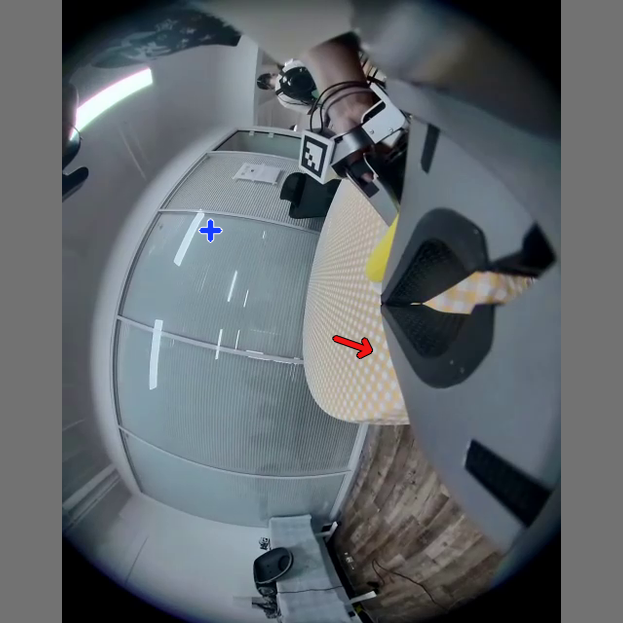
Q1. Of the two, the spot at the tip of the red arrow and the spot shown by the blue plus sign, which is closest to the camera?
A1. the spot at the tip of the red arrow

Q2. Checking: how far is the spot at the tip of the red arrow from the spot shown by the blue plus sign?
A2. approximately 1450 mm

